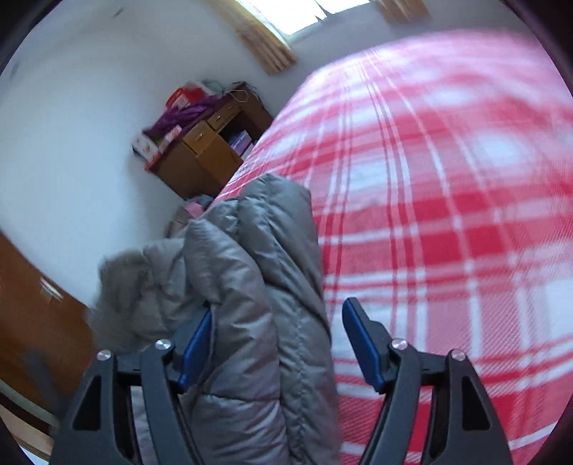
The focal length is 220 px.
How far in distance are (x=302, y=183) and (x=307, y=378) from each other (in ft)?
0.807

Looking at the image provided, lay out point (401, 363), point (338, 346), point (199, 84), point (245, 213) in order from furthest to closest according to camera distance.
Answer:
1. point (199, 84)
2. point (245, 213)
3. point (338, 346)
4. point (401, 363)

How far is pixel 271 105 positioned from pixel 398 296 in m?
2.339

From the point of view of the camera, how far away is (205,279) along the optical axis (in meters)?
0.125

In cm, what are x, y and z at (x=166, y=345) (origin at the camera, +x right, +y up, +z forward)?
(-4.5, -4.1, 7.2)

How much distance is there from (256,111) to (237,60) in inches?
24.23

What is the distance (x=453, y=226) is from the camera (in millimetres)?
136

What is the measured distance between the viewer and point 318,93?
0.557 m

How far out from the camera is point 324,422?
9.4cm

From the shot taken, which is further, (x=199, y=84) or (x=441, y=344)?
(x=199, y=84)

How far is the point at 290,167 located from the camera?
34.5cm

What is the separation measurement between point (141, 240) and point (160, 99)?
144.4 centimetres

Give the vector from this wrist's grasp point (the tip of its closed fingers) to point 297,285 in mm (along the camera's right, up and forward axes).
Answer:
(11, 8, 13)

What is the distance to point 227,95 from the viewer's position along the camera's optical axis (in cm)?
160.0

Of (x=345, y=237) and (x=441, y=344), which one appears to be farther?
(x=345, y=237)

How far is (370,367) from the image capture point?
7.2cm

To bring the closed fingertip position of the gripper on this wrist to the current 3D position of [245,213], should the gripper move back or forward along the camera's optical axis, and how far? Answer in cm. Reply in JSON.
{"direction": "forward", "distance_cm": 4.7}

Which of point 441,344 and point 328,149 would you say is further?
point 328,149

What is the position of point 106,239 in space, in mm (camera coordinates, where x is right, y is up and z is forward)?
(-1322, 25, 1306)

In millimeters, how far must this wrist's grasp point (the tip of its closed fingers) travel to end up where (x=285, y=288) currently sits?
15

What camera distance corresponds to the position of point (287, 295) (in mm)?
140

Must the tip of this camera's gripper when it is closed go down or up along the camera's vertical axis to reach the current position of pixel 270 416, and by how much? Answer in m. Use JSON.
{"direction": "down", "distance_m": 0.060}

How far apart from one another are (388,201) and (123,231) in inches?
71.52

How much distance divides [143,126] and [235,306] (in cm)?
217.5

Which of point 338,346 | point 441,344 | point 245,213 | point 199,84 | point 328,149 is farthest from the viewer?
point 199,84

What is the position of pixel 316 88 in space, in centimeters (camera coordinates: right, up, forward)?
(12.9, 54.9, 63.3)

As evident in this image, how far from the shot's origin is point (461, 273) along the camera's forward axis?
11.5 cm
